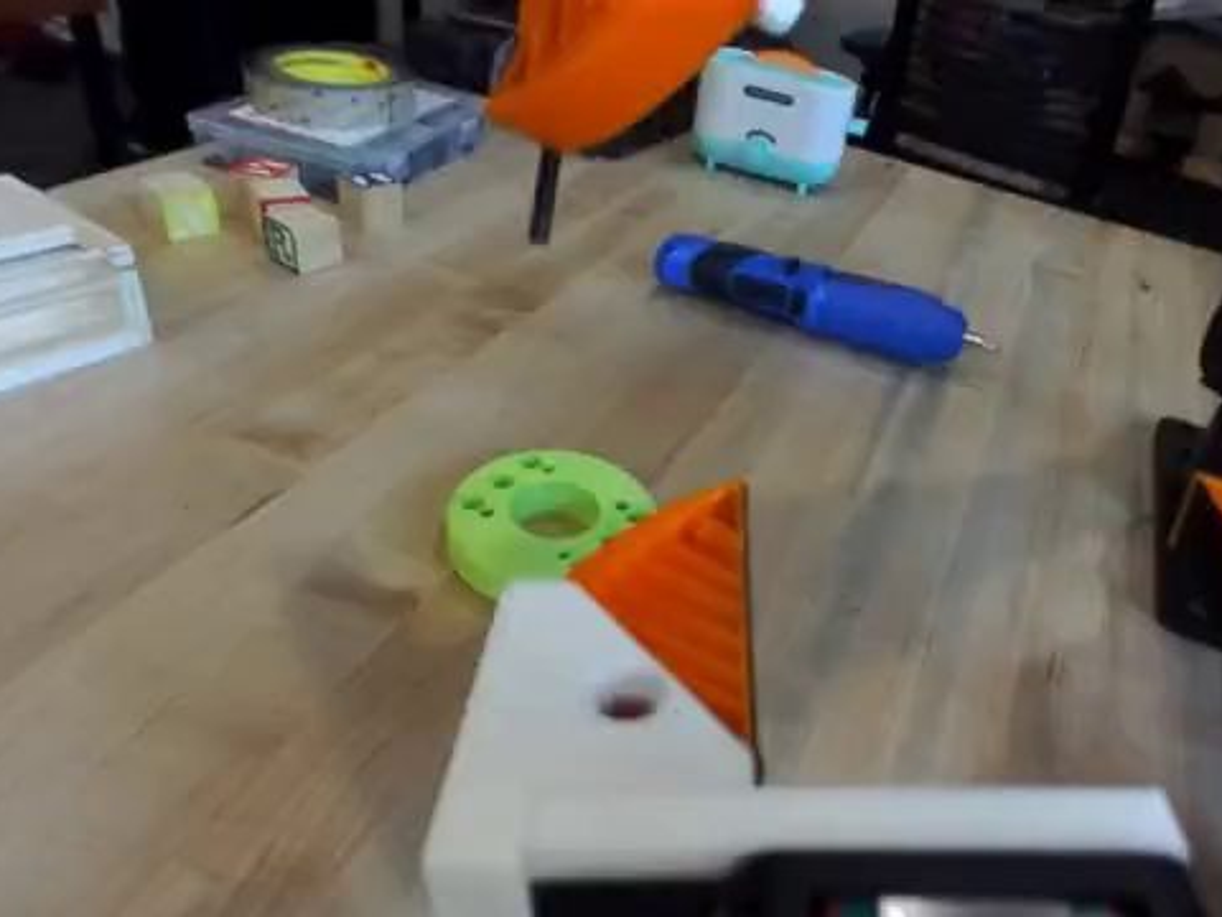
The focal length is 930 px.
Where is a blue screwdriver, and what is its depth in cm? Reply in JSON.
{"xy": [892, 319], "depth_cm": 57.1}
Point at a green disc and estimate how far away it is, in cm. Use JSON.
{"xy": [546, 500], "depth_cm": 41.1}
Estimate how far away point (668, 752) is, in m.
0.121
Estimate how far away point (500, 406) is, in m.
0.480
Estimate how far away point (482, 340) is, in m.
0.530
